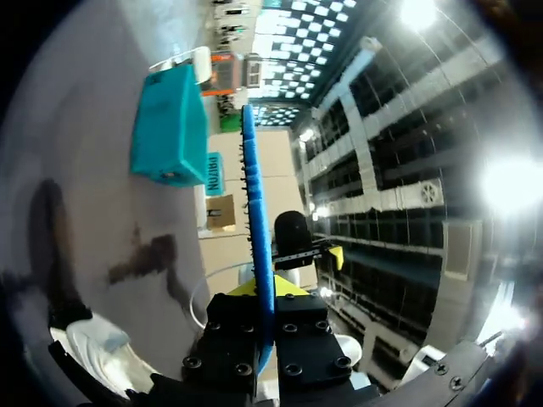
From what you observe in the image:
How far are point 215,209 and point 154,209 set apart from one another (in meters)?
1.123

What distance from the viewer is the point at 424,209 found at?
3.445m

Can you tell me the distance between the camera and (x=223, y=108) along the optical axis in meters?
6.632

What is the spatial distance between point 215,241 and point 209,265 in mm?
335

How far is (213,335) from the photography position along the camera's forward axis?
0.062 meters

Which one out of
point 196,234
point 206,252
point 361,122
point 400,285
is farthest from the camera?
point 361,122

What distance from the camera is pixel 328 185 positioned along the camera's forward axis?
7027 millimetres

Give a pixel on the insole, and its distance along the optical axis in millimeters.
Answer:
[255,204], 77 millimeters

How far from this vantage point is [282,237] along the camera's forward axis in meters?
0.333

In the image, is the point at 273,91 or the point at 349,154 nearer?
the point at 349,154

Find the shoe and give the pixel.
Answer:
[94,348]

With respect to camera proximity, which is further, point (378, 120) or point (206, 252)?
point (378, 120)

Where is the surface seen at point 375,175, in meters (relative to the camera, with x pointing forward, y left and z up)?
(4.718, -3.200, 0.994)

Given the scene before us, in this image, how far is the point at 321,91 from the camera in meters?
6.435

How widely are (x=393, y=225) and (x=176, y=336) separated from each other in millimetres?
5743

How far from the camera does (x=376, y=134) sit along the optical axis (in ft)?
14.531

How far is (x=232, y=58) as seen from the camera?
2044 mm

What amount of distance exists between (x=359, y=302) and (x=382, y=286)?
1443mm

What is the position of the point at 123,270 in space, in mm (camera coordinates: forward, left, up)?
(258, 298, -127)
